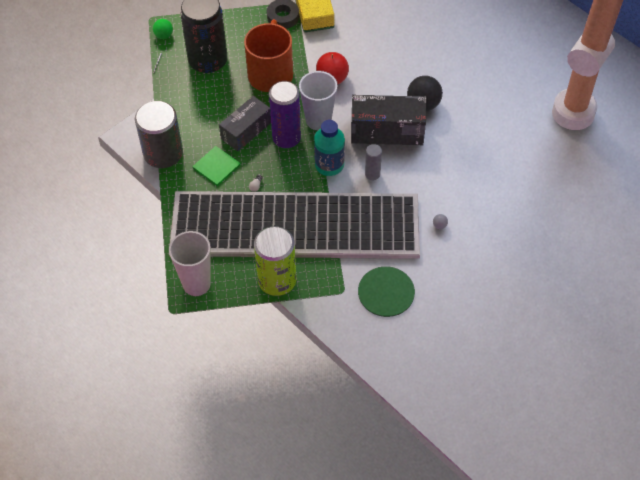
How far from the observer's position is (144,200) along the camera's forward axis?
285.4 centimetres

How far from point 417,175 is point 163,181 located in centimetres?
46.1

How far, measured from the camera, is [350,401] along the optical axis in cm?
254.9

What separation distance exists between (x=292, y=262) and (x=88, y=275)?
41.02 inches

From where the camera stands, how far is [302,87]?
2035mm

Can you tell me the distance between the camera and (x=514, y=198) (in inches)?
78.82

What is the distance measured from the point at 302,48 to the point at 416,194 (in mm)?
416

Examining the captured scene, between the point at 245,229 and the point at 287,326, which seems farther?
the point at 287,326

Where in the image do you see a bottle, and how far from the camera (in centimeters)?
[329, 149], 196.7 centimeters

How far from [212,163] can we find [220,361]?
2.320 ft

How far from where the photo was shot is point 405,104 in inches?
80.04

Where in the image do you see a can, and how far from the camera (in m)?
(275,260), 1.798 m

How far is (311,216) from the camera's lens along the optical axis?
1.97 m

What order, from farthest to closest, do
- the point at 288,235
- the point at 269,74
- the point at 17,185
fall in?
the point at 17,185 > the point at 269,74 > the point at 288,235

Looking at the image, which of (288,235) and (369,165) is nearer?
(288,235)

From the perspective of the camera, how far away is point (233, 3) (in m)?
3.22

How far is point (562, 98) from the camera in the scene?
208.0 centimetres

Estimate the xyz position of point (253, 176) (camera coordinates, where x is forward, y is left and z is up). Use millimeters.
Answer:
(2033, 121, 116)

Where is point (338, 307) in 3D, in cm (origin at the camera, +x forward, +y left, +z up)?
(188.6, -3.1, -11.4)
